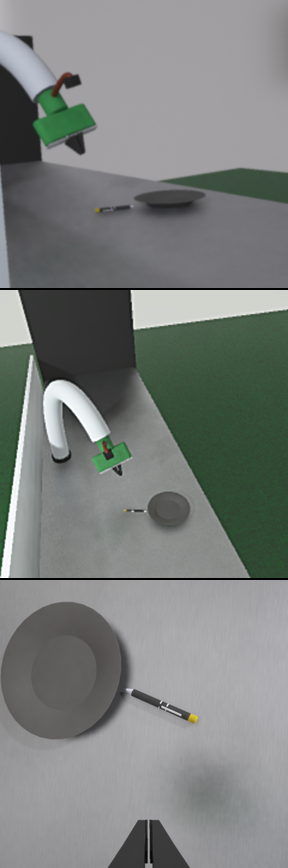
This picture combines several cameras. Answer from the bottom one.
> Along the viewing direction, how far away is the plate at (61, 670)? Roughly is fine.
12 in
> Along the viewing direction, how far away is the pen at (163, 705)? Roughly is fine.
10 in
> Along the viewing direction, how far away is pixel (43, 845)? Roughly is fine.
12 in
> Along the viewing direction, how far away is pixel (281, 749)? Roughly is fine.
9 in
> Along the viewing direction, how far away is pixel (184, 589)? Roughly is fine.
11 in
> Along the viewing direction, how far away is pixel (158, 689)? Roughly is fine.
11 in
